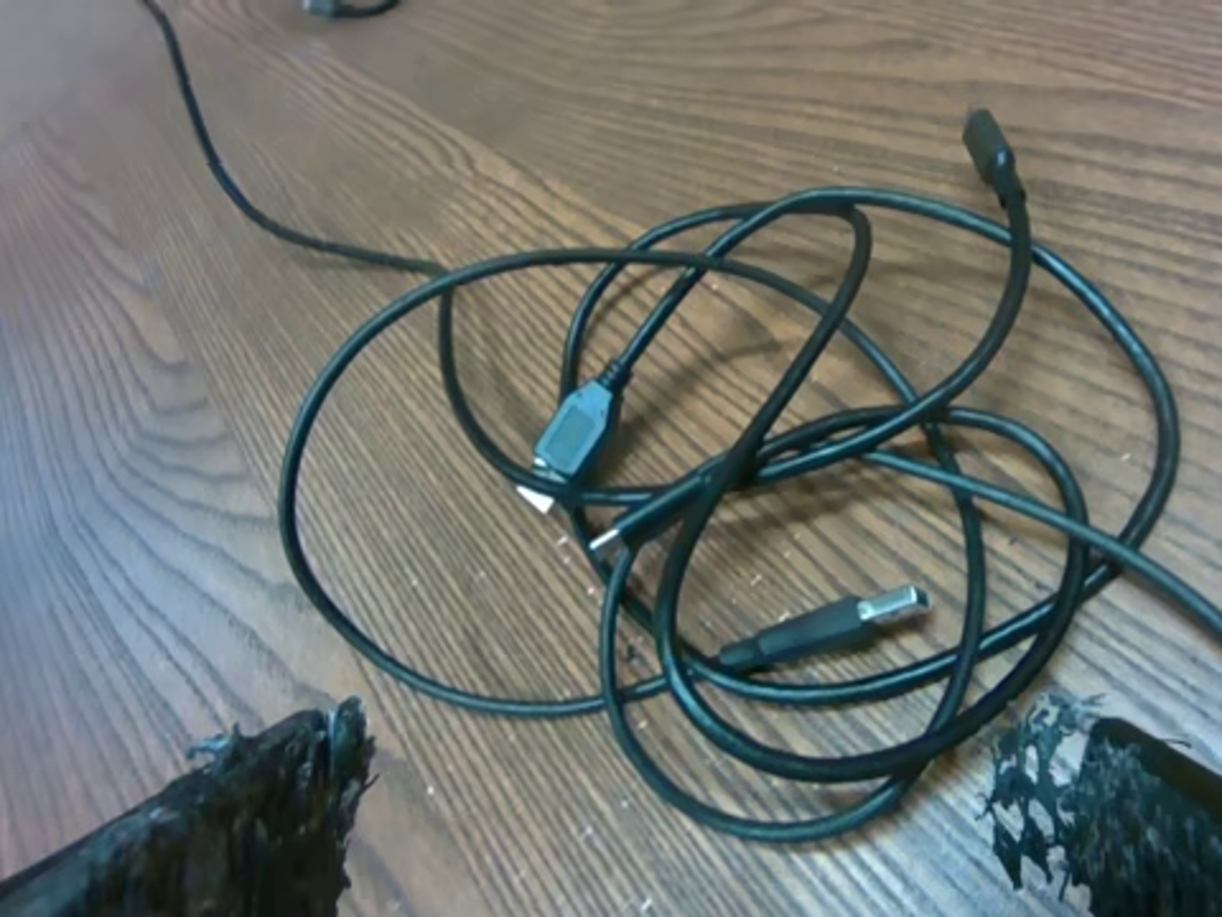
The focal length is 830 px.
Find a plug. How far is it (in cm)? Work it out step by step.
Pixel: (838, 625)
Endpoints: (722, 663), (925, 595)
Apparent size = √((925 - 722)² + (663 - 595)²) = 214 px
Actual size ≈ 5.0 cm
Depth = focal length · actual size / apparent size = 830 · 5.0 / 214 = 19.4 cm
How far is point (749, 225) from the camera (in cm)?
25.8
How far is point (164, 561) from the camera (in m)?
0.30
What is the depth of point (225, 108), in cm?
51.8
